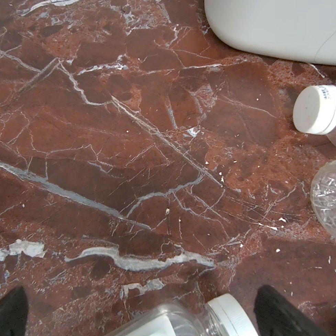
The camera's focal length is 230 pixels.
Camera frame question: should the TCP go up or down to point at the bin seen at x=313, y=17?
A. down B. up
B
Left or right of the gripper: the bin seen at x=313, y=17?
A. right B. left
A
How far forward must the end effector still travel before its fingertips draw even with the bin seen at x=313, y=17?
A. 16.5 centimeters B. 10.8 centimeters C. 7.2 centimeters
A
